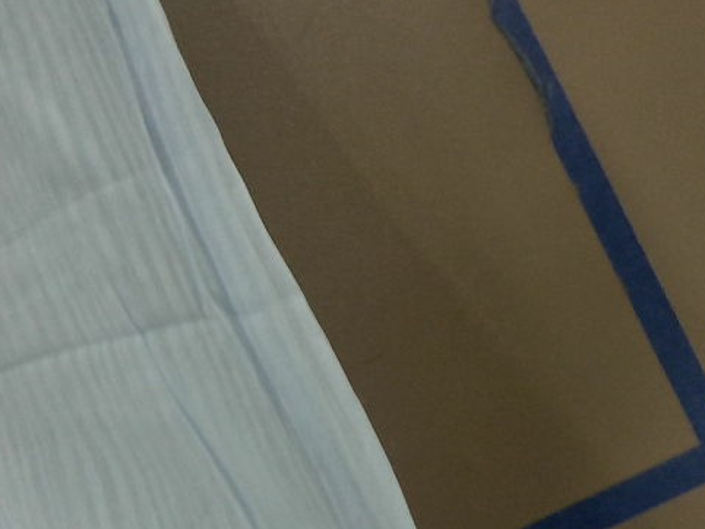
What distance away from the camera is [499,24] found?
0.638 feet

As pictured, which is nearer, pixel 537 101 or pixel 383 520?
pixel 383 520

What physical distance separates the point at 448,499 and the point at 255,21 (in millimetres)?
147

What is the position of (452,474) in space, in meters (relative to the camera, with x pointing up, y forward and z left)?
(-0.058, 0.184, -0.027)

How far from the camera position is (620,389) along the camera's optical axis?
0.18 m

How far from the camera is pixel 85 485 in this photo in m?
0.19

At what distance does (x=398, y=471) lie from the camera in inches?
7.28

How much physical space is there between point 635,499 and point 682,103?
11.1 cm

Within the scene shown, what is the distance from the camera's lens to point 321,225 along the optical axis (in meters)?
0.19

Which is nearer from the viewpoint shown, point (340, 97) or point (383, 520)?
point (383, 520)

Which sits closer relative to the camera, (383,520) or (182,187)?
(383,520)

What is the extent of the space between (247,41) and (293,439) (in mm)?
115

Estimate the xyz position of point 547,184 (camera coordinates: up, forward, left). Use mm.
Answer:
(22, 189, -55)

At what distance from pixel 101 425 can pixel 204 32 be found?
11.7cm

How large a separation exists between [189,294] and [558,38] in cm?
12.8

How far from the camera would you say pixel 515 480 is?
183 mm

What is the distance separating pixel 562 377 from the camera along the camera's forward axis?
18.4cm

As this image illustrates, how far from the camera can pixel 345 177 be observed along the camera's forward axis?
0.19 metres

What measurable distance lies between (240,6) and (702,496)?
0.622ft

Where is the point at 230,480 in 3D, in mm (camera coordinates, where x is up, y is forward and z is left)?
(-58, 184, 33)

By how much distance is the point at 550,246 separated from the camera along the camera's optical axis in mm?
188
